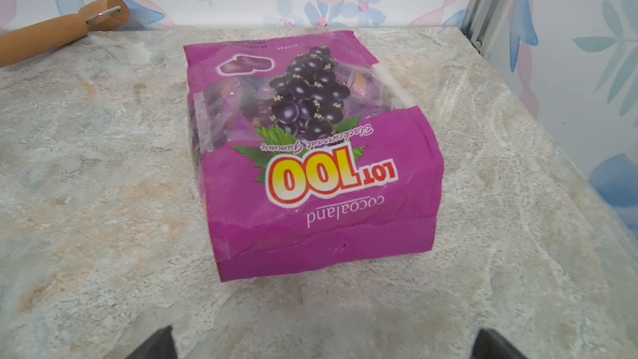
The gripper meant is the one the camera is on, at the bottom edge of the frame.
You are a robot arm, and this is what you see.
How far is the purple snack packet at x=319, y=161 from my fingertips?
9.4 centimeters

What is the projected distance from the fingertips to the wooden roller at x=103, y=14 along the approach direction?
30.8 centimeters

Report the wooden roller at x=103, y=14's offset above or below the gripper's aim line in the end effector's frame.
up 7.8 centimeters

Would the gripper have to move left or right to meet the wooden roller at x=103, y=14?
left

